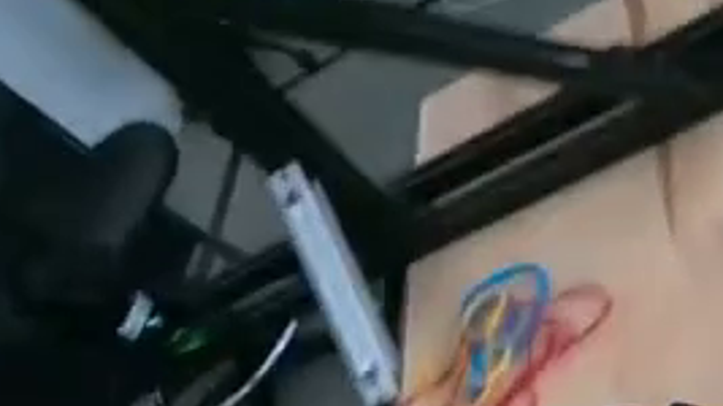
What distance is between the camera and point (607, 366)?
0.43 m

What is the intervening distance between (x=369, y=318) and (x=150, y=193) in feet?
4.12

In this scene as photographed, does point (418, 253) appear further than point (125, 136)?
No

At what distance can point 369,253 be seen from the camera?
23.94 inches

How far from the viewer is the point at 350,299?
1.792 feet

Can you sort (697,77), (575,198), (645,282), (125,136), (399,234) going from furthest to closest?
(125,136) → (399,234) → (575,198) → (697,77) → (645,282)

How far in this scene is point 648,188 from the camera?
49.9 centimetres

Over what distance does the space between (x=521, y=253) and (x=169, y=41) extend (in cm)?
22.7

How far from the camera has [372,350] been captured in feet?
1.77

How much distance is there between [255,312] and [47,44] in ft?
8.56

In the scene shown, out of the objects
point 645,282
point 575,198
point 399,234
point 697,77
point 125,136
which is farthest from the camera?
point 125,136

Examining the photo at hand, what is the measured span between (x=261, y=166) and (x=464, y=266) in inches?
5.41

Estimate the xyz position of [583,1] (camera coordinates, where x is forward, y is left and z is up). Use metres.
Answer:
(0.680, -0.172, 0.157)

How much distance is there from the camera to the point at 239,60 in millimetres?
524

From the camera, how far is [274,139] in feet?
1.81

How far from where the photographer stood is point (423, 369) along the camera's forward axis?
1.740 ft

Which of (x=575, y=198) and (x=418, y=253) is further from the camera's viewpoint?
(x=418, y=253)

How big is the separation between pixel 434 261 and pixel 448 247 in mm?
13

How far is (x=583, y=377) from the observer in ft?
1.45

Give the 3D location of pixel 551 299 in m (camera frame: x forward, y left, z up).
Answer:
(0.496, -0.108, -0.055)

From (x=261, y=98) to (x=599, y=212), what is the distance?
0.21m

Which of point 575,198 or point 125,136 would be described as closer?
point 575,198

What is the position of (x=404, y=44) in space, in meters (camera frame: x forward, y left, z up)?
(0.507, -0.026, 0.087)
